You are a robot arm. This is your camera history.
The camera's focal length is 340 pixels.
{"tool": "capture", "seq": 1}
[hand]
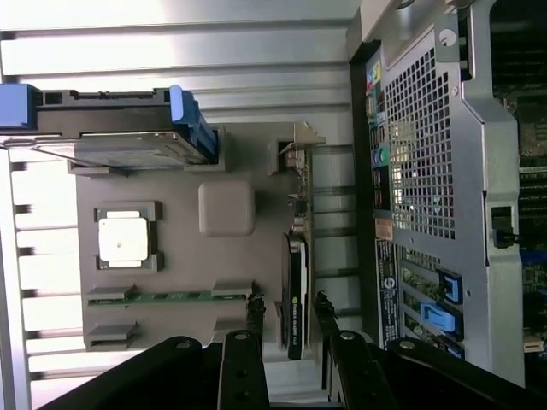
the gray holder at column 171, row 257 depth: 12 inches
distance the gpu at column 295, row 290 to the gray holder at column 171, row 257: 5 inches
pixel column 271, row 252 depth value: 13 inches
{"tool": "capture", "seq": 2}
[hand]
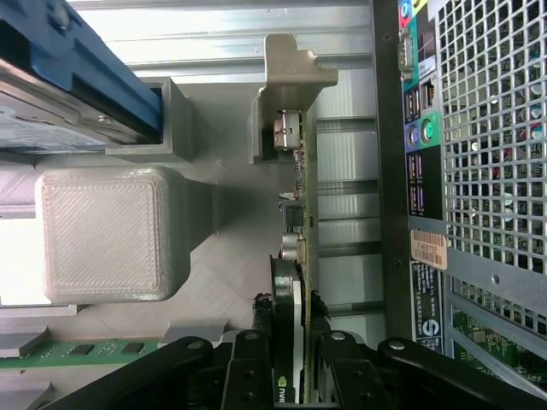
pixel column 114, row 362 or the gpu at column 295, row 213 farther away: Pixel column 114, row 362
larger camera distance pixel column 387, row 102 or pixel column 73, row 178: Pixel column 387, row 102
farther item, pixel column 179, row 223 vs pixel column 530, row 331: Pixel column 530, row 331
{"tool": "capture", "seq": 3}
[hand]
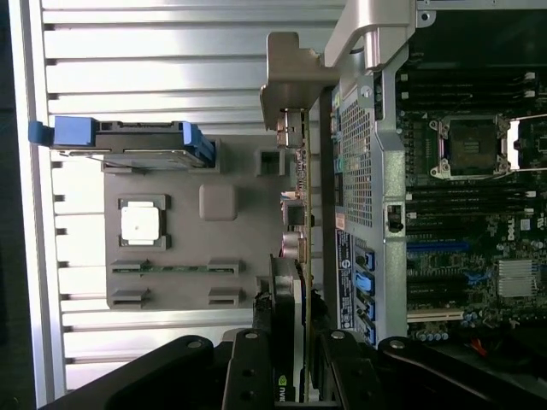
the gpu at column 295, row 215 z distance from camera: 6 inches
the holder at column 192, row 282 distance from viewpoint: 16 inches
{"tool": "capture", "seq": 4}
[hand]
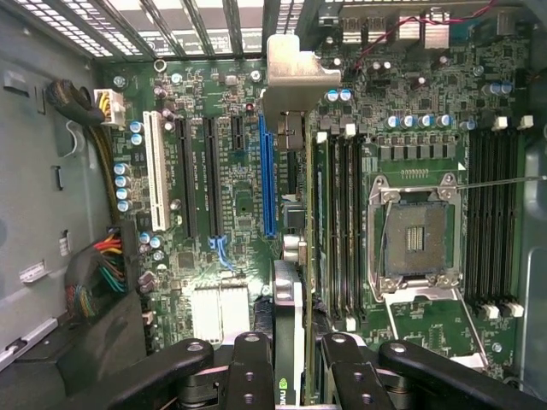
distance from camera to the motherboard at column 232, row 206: 10 inches
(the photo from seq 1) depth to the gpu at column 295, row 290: 10 inches
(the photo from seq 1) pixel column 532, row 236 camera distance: 12 inches
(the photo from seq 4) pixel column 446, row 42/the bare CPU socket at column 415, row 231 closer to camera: Pixel column 446, row 42
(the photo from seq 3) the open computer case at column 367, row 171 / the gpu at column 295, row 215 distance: 6 inches
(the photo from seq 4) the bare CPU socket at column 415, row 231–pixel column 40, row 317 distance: 10 inches
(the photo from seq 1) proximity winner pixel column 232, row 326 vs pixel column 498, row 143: Pixel column 498, row 143
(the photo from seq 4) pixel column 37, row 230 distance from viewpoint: 7 inches
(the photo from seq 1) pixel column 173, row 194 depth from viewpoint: 12 inches
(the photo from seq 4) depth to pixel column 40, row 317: 7 inches
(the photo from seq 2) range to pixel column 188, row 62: 8 inches
